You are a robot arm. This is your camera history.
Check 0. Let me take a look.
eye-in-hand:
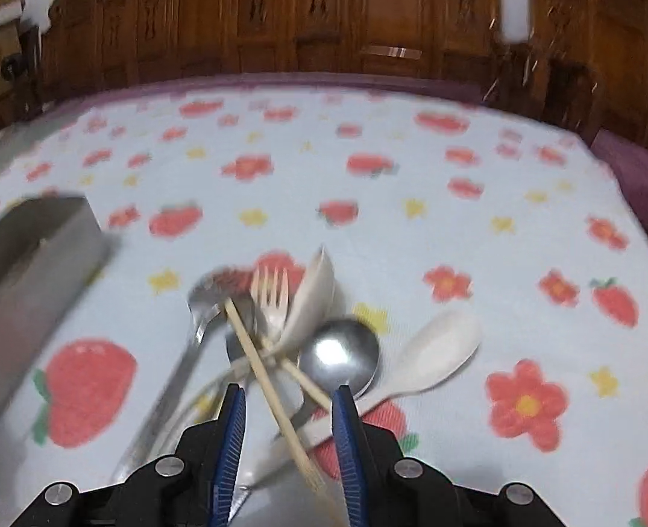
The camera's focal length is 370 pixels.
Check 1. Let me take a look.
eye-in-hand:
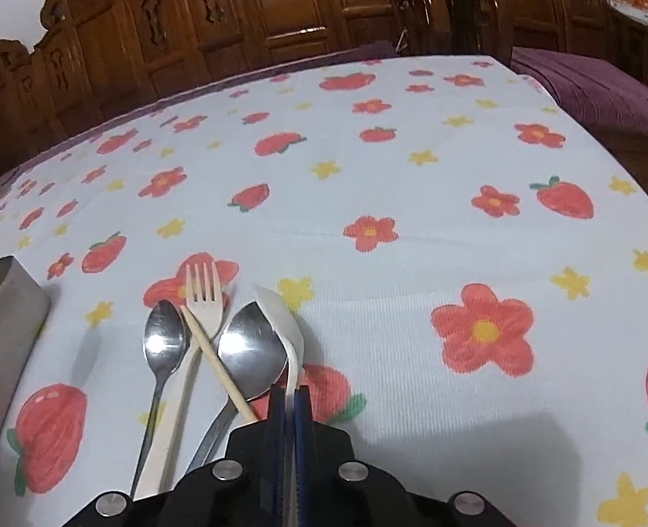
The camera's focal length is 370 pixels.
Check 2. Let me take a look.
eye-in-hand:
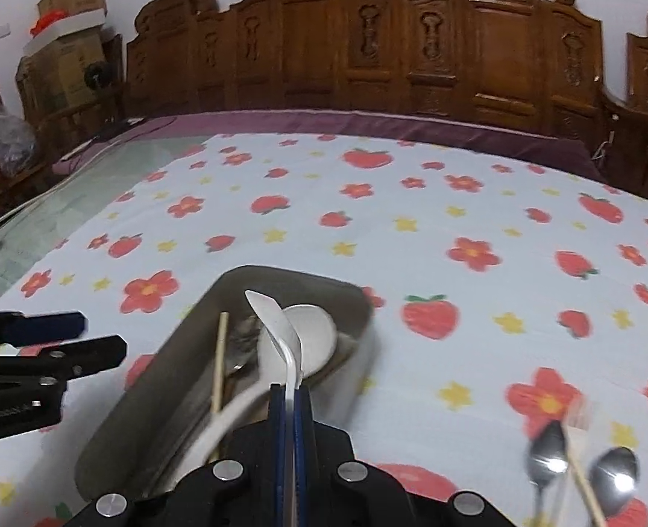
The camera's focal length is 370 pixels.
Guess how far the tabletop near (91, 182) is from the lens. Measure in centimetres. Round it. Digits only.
69
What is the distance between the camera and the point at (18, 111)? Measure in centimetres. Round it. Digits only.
145
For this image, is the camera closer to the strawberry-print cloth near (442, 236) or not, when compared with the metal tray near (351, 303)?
no
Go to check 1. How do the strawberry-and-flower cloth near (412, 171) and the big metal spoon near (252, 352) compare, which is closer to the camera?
big metal spoon
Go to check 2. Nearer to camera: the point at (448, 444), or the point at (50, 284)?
point at (448, 444)
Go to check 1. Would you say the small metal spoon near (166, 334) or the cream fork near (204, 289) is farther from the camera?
cream fork
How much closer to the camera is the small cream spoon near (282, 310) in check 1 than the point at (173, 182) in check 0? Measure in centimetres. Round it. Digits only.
18
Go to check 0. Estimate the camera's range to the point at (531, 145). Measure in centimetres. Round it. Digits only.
45
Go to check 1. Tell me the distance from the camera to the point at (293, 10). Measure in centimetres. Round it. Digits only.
100
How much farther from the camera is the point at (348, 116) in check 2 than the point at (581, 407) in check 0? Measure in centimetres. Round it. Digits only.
101
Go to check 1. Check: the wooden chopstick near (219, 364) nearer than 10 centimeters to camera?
no
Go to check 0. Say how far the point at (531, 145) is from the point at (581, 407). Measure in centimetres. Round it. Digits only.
40
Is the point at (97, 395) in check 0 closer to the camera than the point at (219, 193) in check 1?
yes
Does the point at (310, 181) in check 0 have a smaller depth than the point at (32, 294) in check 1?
no
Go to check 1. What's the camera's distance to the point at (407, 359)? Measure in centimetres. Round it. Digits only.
17
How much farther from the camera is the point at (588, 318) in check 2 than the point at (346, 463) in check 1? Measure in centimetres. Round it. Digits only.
21
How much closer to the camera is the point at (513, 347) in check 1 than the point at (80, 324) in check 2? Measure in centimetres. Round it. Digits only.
4
